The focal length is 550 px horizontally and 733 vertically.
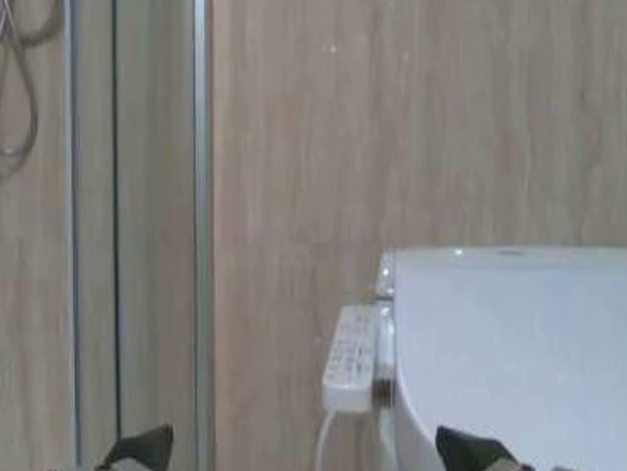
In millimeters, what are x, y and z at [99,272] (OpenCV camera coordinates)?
(-345, 45, 862)

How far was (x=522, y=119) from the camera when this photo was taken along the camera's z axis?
1.138 meters

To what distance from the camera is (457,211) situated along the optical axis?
115.4 centimetres

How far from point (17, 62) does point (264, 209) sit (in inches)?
25.03

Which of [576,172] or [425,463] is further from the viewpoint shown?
[576,172]

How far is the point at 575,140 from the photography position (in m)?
1.129

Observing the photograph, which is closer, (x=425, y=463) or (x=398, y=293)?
(x=425, y=463)

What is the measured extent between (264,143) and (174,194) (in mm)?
219

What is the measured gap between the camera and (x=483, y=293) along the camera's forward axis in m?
0.799

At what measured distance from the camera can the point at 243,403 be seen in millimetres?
1205

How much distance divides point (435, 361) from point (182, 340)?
0.695 meters

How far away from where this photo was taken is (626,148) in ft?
3.671

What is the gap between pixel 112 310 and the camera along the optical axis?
33.21 inches

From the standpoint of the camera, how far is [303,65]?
3.868 ft

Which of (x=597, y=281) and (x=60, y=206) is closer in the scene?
(x=597, y=281)

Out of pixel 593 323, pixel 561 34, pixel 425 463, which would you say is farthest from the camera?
pixel 561 34

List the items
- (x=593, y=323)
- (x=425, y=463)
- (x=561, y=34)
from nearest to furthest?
1. (x=425, y=463)
2. (x=593, y=323)
3. (x=561, y=34)

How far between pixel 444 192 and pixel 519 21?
29.1cm

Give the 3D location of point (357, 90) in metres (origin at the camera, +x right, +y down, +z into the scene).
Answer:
(0.091, -0.225, 1.168)

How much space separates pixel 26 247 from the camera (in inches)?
48.93

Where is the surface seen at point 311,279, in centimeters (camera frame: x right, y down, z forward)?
(-0.5, 7.2, 118.6)

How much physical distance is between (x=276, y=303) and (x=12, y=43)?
2.500 feet

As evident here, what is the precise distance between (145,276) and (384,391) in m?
0.679
